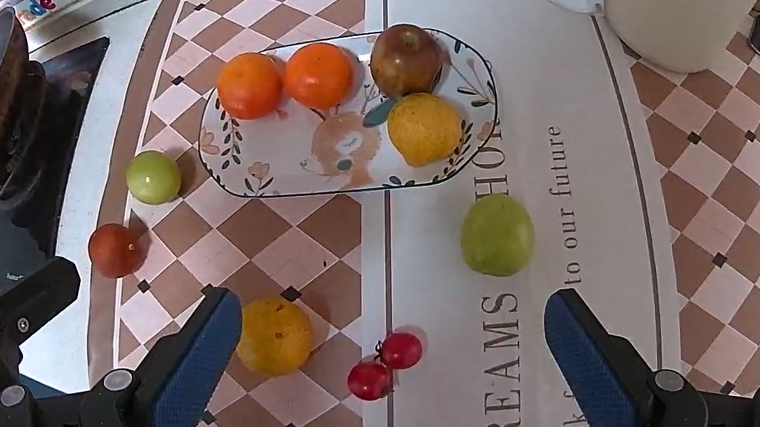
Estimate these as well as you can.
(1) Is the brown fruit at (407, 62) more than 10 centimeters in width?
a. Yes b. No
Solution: b. No
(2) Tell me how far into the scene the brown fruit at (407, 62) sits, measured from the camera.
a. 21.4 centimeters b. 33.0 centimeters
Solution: b. 33.0 centimeters
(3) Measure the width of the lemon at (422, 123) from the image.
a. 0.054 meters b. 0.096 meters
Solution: a. 0.054 meters
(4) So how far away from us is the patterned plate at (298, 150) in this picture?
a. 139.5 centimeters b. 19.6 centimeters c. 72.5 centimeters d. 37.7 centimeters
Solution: d. 37.7 centimeters
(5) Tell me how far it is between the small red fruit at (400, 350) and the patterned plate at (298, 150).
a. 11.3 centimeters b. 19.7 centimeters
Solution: b. 19.7 centimeters
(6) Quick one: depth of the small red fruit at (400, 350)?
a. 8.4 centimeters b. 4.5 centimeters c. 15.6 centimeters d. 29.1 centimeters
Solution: d. 29.1 centimeters
